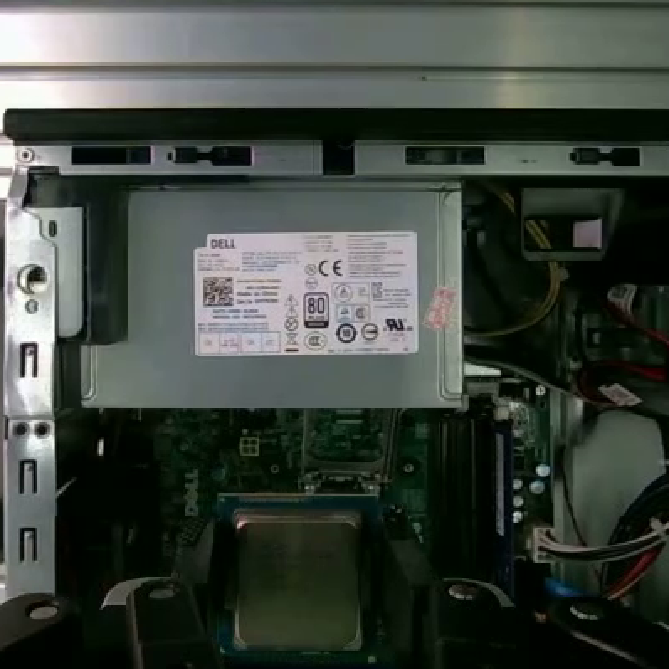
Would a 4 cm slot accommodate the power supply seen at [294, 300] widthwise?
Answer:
no
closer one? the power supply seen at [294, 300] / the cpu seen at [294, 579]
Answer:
the cpu
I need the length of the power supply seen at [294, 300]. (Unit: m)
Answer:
0.108 m
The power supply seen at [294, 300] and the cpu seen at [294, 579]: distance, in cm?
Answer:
10.3 cm
